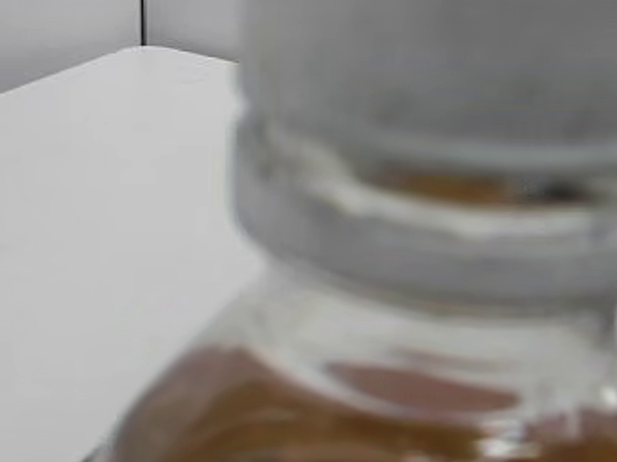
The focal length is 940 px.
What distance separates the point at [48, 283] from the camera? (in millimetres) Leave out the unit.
436

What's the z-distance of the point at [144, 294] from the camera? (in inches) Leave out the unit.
16.9

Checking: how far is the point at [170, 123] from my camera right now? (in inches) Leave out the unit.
24.7

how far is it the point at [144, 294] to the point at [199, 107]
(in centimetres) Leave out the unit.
25.4

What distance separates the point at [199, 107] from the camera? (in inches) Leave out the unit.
25.9

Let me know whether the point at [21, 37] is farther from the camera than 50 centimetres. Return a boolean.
True

